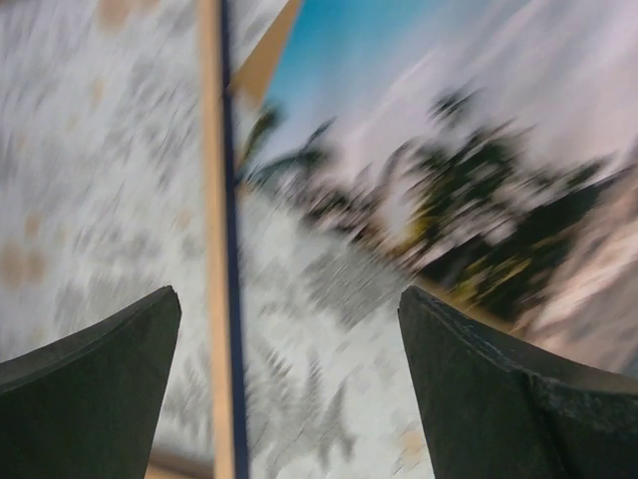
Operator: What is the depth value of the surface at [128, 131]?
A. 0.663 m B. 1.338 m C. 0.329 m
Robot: C
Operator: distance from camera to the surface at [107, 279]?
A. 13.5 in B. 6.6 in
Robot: A
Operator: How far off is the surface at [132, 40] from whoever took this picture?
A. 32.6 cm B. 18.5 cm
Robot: A
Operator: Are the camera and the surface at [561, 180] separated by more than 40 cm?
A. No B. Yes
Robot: A
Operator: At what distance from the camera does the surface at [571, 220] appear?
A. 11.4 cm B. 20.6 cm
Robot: B
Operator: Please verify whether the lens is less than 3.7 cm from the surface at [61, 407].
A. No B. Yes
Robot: A
